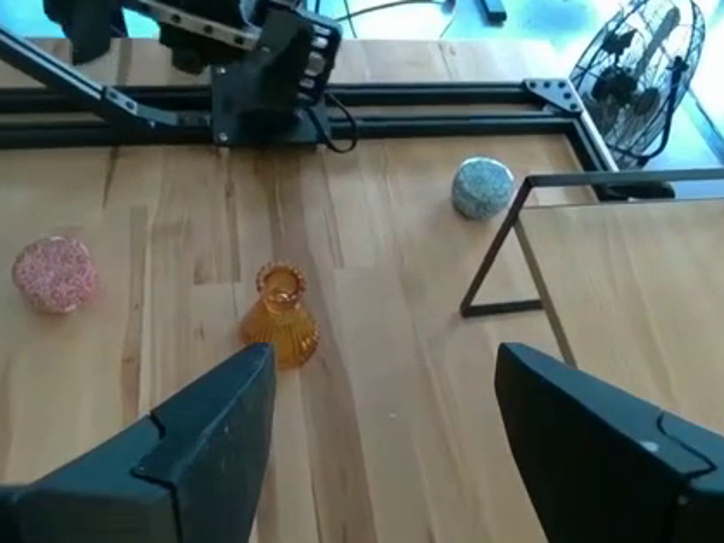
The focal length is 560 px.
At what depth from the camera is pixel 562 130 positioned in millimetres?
689

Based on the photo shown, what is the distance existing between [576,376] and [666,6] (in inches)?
70.17

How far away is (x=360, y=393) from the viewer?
479 mm

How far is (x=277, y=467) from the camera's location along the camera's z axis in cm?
43.6

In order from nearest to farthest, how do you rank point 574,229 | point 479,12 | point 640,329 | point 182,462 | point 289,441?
point 182,462, point 640,329, point 574,229, point 289,441, point 479,12

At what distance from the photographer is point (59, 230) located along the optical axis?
1.711 feet

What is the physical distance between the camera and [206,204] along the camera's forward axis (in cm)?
56.2

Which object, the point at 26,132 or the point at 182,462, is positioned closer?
the point at 182,462

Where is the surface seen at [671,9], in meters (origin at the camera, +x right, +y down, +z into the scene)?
(0.826, -0.701, 1.509)

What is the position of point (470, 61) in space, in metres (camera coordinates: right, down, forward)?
(0.142, -0.276, 0.736)

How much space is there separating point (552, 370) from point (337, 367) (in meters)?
0.407

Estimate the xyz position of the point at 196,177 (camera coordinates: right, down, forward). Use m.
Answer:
(-0.174, -0.099, 0.580)

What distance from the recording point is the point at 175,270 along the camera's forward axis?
51.7cm

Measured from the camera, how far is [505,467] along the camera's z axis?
1.516 feet

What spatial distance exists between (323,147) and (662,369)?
16.02 inches

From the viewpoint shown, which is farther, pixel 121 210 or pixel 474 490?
pixel 121 210

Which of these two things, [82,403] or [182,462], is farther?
[82,403]

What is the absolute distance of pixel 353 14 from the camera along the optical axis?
2.147 meters

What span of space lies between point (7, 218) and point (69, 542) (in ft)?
1.911

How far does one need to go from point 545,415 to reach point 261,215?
50.2 cm

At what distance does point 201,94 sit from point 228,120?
0.060 meters

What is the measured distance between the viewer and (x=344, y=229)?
57.0 centimetres

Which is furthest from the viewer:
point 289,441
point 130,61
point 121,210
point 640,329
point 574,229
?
point 130,61
